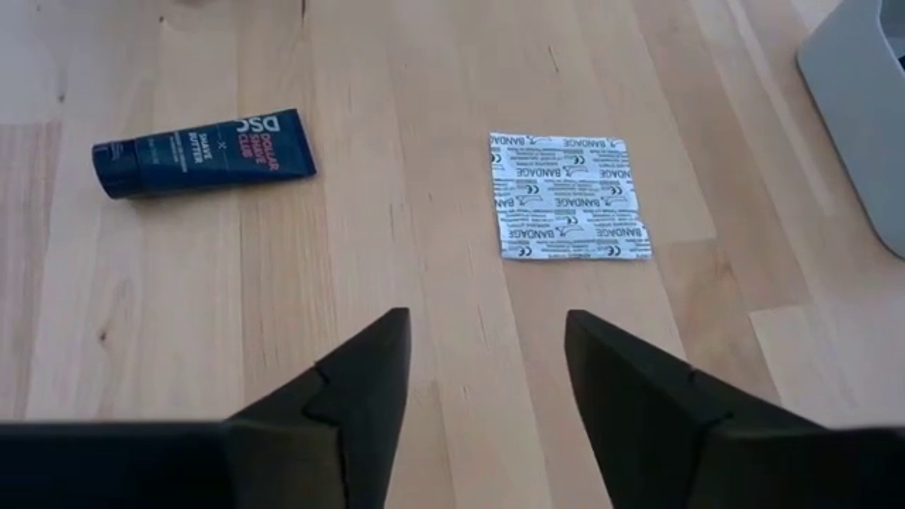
Question: Can I get the width of the white printed bandage packet strip? In meters, please. Leave out the unit.
Answer: 0.089

Question: What depth would a depth sensor at the camera report for the small dark tube? In meters, please. Leave out the unit.
Answer: 0.250

Question: how far away is the white printed bandage packet strip from the camera in this shot
In meters, please. Leave out the unit.
Answer: 0.282

